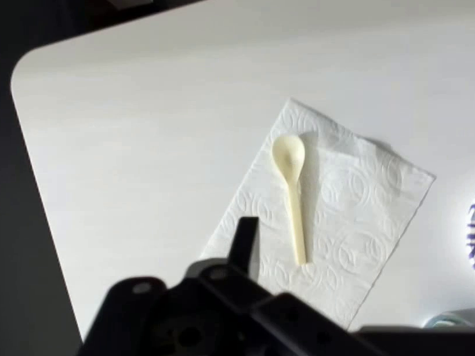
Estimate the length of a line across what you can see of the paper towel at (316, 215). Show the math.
Real size ≈ 17.9 cm
Edges: (245, 176), (388, 255)
Size in the image = √((388 − 245)² + (255 − 176)²) = 163 px
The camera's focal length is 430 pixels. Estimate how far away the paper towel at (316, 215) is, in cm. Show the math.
Depth = focal length × real size ÷ size in the image = 430 × 17.9 ÷ 163 = 47.2 cm
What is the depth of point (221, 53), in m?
0.463
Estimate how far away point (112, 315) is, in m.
0.098
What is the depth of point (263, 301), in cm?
9.9
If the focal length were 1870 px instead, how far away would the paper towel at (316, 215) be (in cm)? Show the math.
Depth = focal length × real size ÷ size in the image = 1870 × 17.9 ÷ 163 = 205.4 cm
